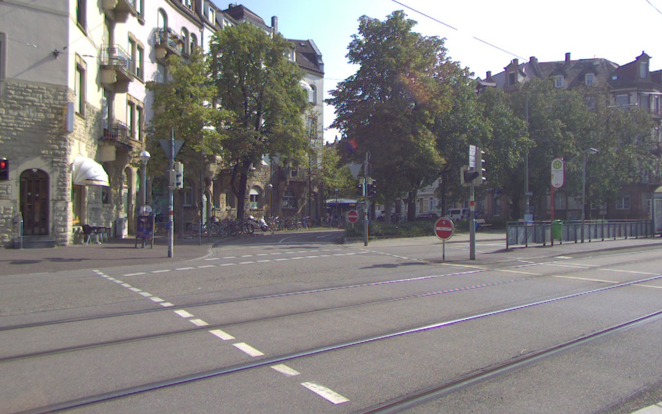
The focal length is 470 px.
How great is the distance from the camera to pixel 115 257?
13.9 m

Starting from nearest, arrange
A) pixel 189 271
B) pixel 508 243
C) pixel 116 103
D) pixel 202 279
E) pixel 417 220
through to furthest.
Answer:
1. pixel 202 279
2. pixel 189 271
3. pixel 508 243
4. pixel 116 103
5. pixel 417 220

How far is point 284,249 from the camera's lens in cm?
1731

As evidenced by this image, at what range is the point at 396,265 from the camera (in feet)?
40.4

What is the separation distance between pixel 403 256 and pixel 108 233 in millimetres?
15503

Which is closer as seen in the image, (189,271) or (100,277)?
(100,277)

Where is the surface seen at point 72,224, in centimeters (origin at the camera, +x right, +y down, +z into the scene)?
(-1023, 66, 1781)

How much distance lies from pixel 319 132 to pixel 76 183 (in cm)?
3366

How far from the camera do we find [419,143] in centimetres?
2887

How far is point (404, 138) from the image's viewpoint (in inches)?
1100

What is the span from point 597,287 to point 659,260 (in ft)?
22.2

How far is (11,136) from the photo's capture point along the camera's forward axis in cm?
1594

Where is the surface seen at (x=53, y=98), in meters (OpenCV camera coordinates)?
(-10.46, -3.91, 16.87)

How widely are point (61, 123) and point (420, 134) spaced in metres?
18.6

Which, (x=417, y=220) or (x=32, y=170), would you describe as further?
(x=417, y=220)

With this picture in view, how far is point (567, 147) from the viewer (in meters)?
42.7

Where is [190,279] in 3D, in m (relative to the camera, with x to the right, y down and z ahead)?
(-2.97, 1.47, 9.74)

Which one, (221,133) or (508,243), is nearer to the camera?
(508,243)

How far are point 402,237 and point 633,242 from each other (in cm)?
994

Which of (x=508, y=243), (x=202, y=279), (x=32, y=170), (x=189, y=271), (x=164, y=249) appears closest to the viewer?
(x=202, y=279)

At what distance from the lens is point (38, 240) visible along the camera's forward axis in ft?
53.1

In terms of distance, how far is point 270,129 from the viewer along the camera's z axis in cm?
3350

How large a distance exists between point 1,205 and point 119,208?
8.36 meters
